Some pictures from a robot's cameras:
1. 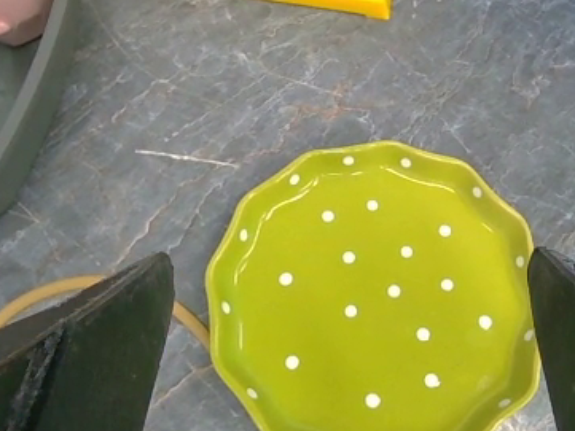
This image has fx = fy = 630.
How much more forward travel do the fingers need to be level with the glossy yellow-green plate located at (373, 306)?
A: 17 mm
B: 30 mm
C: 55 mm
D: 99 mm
D
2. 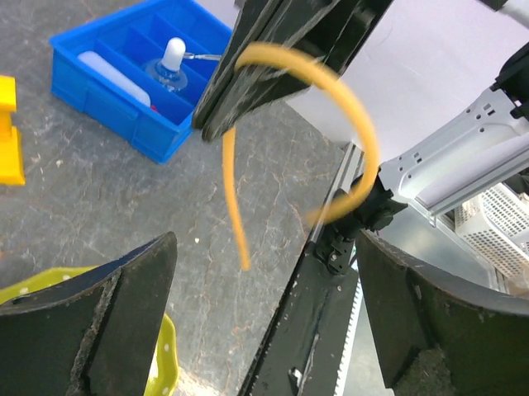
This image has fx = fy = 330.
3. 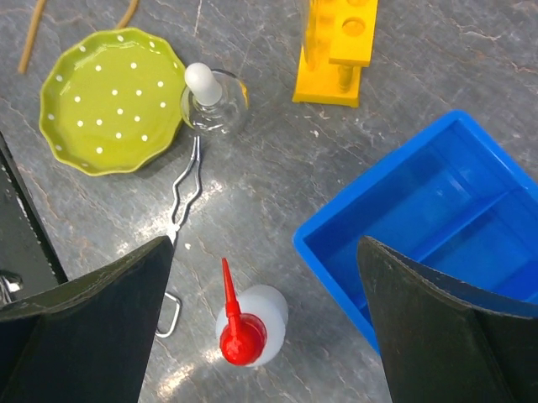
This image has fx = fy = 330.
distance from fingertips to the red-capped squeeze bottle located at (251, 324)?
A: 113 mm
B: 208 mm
A
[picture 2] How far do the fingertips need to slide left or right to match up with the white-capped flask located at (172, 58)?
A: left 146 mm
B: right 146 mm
A
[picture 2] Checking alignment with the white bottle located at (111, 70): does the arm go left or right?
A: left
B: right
A
